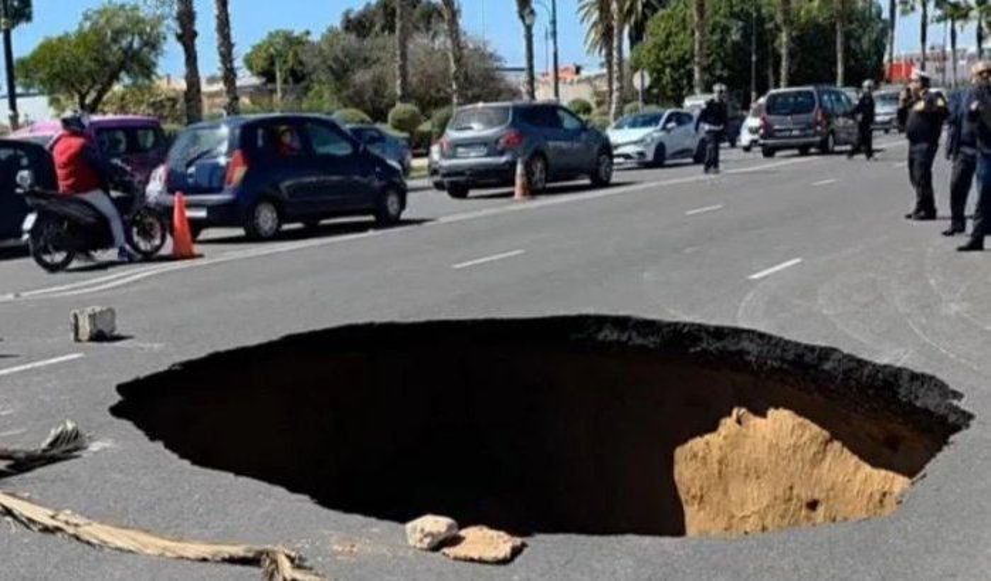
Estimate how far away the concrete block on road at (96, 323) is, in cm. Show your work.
Edges: (70, 323), (116, 323)
Real size ≈ 34.3 cm
Apparent size = 116 − 70 = 46 px
Focal length ≈ 1360 px
Distance from the camera = focal length × real size ÷ apparent size = 1360 × 34.3 ÷ 46 = 1014.1 cm
